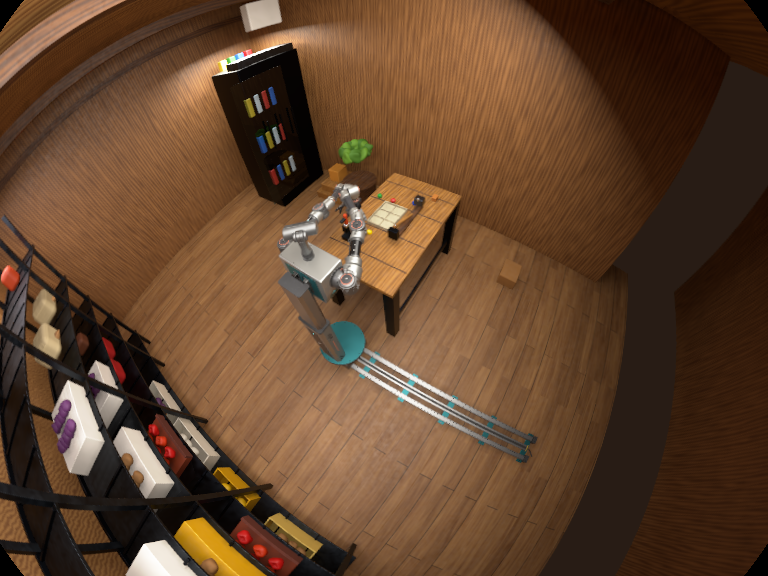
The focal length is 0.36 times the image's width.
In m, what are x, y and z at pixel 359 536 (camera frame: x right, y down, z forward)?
(-0.216, 2.193, 1.755)

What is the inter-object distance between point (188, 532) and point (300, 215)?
12.657 ft

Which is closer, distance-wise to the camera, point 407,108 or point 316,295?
point 316,295

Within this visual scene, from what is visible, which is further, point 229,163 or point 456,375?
point 229,163

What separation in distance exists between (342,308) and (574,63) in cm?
336.6

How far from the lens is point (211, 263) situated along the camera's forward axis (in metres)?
3.478

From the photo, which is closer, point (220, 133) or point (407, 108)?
point (407, 108)

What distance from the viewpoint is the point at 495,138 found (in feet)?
8.172

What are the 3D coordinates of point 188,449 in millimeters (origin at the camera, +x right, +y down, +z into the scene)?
(-1515, 1252, 1522)

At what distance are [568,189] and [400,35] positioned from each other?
240.6 centimetres

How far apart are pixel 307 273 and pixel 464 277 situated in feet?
7.052

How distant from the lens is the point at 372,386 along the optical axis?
8.310 ft

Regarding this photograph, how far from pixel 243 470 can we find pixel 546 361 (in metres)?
3.291

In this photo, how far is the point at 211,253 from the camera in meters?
3.584

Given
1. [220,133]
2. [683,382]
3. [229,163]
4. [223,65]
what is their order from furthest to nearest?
[229,163] > [220,133] > [223,65] > [683,382]

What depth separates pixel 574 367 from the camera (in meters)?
2.450

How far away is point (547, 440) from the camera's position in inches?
82.42

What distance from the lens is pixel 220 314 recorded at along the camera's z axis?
3025 mm

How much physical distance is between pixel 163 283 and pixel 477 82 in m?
4.902

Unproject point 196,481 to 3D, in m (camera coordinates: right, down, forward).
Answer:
(-1.408, 1.453, 1.390)

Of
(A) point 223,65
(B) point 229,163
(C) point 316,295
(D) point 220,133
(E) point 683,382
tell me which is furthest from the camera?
(B) point 229,163

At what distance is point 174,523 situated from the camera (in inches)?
35.33

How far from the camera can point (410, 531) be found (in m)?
1.768
